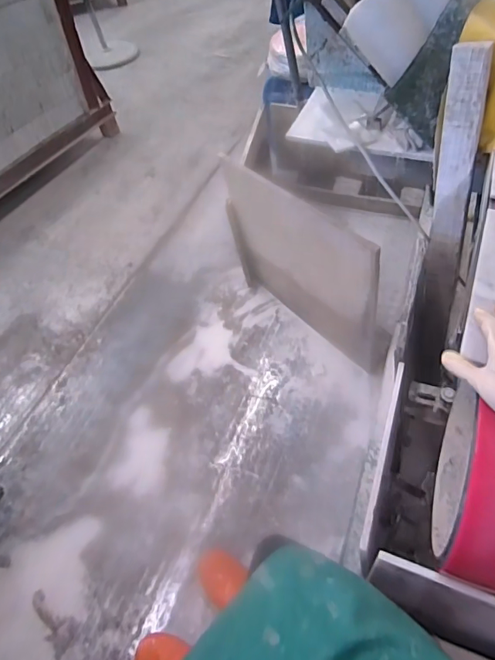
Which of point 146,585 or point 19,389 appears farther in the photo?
point 19,389

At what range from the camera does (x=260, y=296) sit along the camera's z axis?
62.41 inches

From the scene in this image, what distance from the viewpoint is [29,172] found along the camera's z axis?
1.935m

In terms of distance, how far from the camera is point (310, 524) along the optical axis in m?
1.178

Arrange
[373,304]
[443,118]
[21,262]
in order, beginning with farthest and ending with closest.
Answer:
1. [21,262]
2. [373,304]
3. [443,118]

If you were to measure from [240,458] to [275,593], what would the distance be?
0.683 meters

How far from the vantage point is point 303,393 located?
137.7 cm

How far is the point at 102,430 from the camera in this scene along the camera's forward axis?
1.453 meters

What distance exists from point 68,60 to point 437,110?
5.709ft

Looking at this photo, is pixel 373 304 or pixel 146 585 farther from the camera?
pixel 146 585

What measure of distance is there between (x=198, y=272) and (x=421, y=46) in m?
1.150

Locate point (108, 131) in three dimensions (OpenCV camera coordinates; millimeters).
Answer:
(-708, -1038, 2213)

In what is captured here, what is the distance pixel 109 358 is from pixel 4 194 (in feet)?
3.058

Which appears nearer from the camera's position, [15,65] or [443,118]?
[443,118]

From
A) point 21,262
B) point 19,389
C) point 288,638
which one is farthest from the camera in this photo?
point 21,262

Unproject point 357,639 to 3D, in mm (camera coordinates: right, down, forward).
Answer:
(121, 320, 503)

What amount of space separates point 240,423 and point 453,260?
78.1 cm

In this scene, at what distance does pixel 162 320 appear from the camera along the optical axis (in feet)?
5.264

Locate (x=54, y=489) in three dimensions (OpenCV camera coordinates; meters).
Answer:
(-0.519, 0.421, 1.367)

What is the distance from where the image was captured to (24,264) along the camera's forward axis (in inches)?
72.71

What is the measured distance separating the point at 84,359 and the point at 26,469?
35.4 cm

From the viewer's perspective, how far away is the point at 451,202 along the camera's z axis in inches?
32.93

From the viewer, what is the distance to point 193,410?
139.9 centimetres
